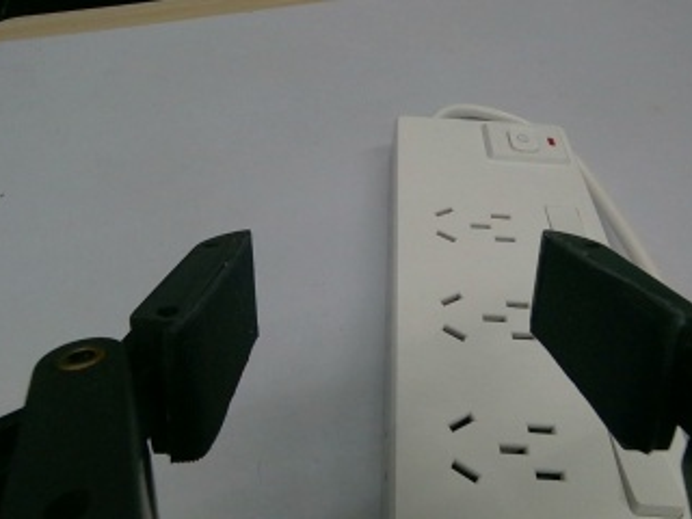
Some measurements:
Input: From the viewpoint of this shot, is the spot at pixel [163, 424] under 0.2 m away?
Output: Yes
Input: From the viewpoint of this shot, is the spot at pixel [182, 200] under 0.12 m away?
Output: No
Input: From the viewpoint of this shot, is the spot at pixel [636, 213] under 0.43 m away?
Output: Yes
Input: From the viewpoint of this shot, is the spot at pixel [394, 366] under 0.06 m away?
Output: No
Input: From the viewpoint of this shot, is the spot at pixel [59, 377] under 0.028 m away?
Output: No
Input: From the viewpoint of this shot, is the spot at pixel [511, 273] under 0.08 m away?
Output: No
